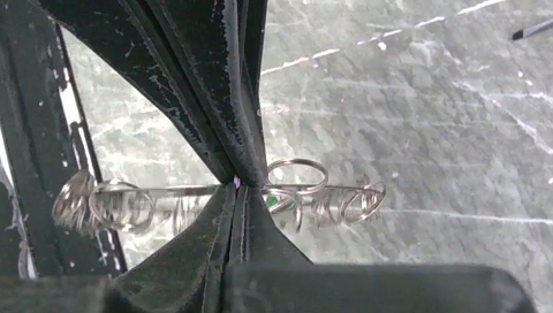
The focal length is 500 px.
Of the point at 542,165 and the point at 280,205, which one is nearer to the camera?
the point at 280,205

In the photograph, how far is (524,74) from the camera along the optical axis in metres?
0.435

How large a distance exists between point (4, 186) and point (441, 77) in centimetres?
36.7

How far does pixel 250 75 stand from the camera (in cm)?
15.0

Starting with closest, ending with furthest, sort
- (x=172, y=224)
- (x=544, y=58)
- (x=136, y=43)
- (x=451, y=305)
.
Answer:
(x=451, y=305) < (x=136, y=43) < (x=172, y=224) < (x=544, y=58)

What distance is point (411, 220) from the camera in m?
0.406

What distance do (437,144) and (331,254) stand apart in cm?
12.7

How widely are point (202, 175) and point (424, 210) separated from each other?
0.593 ft

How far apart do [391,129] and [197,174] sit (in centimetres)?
16.3

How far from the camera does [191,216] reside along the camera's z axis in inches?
15.29

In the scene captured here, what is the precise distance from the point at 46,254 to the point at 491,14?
0.421m

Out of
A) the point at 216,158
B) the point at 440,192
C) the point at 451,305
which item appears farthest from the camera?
the point at 440,192

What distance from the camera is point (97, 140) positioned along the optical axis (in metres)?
0.396

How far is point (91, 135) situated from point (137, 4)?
0.324 meters

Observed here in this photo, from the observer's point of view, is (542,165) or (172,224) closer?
(172,224)

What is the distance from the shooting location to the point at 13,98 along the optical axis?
0.393 meters

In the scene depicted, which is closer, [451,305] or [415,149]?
[451,305]

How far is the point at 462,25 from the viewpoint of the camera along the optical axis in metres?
0.438

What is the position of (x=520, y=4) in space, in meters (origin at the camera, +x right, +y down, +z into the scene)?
(0.217, -0.136, 0.446)

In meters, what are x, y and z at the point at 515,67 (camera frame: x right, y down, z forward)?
(0.206, -0.077, 0.435)

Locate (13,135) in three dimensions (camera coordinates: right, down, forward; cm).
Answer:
(-21.0, -1.7, 38.8)

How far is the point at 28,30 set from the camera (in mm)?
404

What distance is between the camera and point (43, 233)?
14.90 inches
